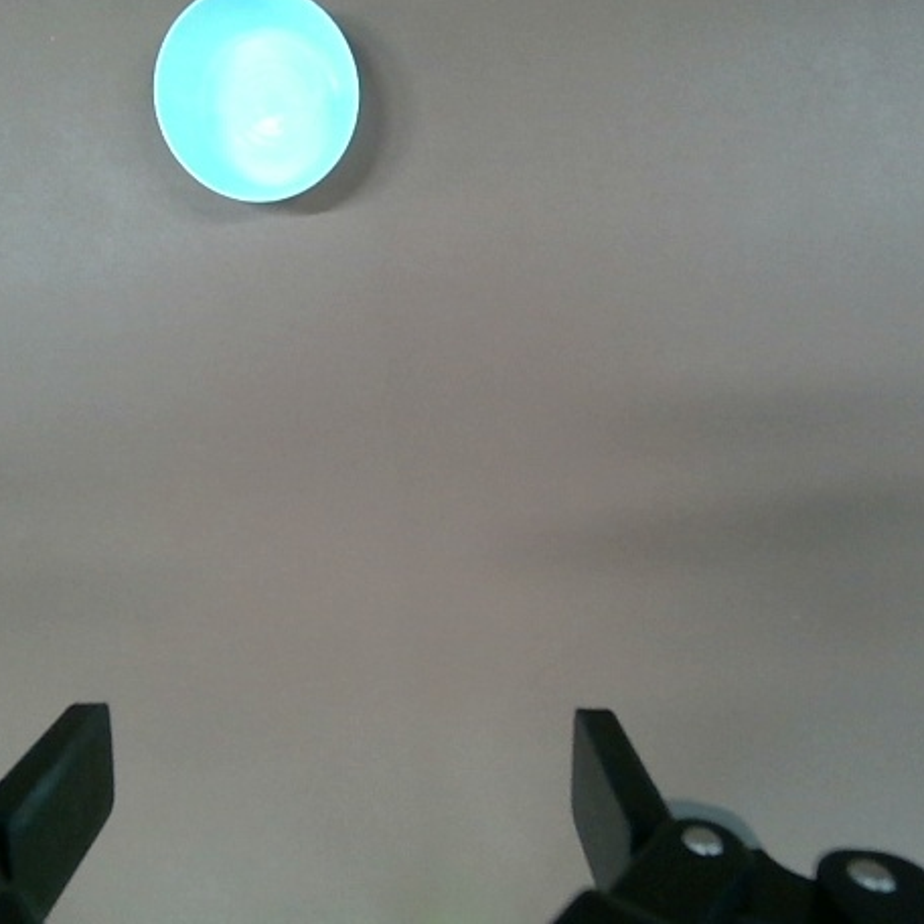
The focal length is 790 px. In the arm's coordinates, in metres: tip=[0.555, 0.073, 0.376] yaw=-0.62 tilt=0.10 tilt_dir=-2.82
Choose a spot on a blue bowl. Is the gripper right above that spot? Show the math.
Blue bowl: pixel (256, 71)
Where the gripper would land: (413, 421)
Offset right in the image ≈ -0.095 m
Offset up in the image ≈ 0.219 m
Image right, in the arm's axes = (cos(yaw), sin(yaw)) = (cos(-0.62), sin(-0.62)) = (0.814, -0.581)
Image up, in the arm's axes = (-sin(yaw), cos(yaw)) = (0.581, 0.814)
Move = offset right × image right + offset up × image up = -0.095 × (0.814, -0.581) + 0.219 × (0.581, 0.814) = (0.050, 0.233) m
New position = tip + move = (0.555, 0.073) + (0.050, 0.233) = (0.605, 0.306) m
Distance to move = √(0.050² + 0.233²) = 0.238 m
Lined up (within 0.02 m)? 0.238 ≥ 0.02, so no
